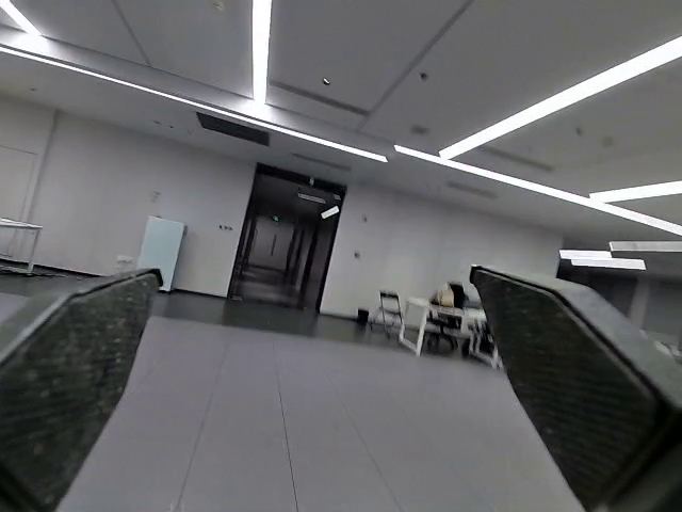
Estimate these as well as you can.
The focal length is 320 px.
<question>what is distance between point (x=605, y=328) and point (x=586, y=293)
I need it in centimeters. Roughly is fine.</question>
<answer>It comes to 1cm.</answer>
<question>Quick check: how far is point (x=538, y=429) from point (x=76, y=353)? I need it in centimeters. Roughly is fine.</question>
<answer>About 9cm apart.</answer>
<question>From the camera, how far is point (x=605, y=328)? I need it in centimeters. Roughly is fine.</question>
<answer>5cm from the camera.</answer>
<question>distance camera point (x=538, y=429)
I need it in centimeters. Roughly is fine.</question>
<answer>About 7cm.</answer>
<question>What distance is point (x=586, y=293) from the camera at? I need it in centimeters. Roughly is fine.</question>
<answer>It's 6cm away.</answer>
